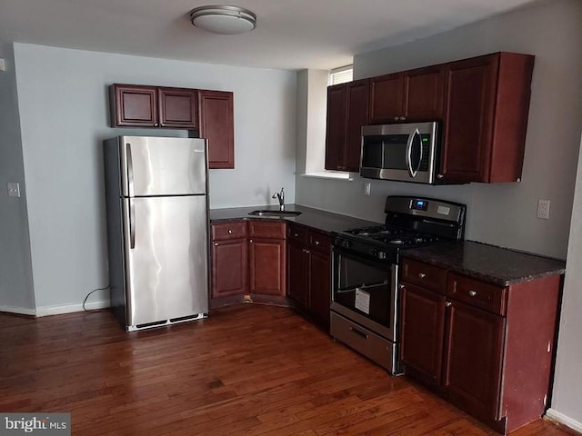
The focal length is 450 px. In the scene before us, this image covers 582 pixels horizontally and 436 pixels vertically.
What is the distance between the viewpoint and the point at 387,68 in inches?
148

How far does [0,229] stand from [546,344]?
14.5 ft

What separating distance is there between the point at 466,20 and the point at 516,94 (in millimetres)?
686

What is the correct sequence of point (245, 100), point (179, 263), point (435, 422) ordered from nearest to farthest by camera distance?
point (435, 422)
point (179, 263)
point (245, 100)

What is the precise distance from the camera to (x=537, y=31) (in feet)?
8.66

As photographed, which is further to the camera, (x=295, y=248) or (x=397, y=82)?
(x=295, y=248)

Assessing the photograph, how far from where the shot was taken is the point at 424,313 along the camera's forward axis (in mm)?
2748

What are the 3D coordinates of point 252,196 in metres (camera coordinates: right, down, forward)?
(-0.42, -0.23, 4.91)

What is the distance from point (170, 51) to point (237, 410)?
117 inches

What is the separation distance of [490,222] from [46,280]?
12.2ft

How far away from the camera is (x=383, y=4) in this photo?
263 centimetres

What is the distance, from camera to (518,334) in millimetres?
2342

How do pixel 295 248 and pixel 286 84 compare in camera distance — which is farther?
pixel 286 84

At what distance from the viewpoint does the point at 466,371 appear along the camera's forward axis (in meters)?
2.50

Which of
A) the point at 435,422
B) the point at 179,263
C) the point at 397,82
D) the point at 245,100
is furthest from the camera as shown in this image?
the point at 245,100

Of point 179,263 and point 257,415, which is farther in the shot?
point 179,263

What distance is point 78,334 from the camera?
365 centimetres

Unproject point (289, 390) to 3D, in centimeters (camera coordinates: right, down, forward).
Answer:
(-1, 110, 285)

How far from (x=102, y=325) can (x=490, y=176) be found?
3.27m

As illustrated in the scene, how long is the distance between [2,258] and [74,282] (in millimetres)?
700

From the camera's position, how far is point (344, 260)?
11.1 ft

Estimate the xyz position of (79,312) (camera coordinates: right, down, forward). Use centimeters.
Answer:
(-195, 88, 413)

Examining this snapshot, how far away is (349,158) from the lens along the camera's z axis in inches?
148
